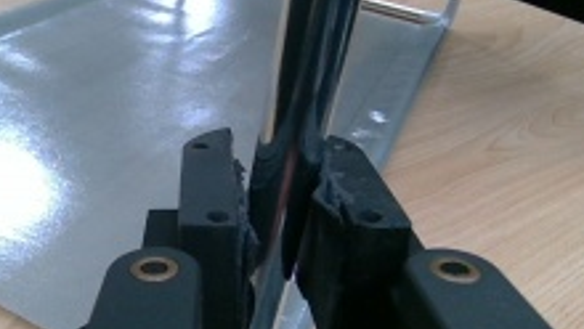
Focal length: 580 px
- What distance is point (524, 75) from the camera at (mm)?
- The camera is 467 mm from point (524, 75).
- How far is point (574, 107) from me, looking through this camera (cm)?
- I'd say 42.9 cm.
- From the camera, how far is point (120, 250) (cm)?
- Roughly 21.5 cm.
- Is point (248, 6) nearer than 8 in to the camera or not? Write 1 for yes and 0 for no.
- 0
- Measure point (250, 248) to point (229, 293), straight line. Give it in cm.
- ~1.2 cm
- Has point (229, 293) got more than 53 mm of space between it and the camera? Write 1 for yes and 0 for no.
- 1
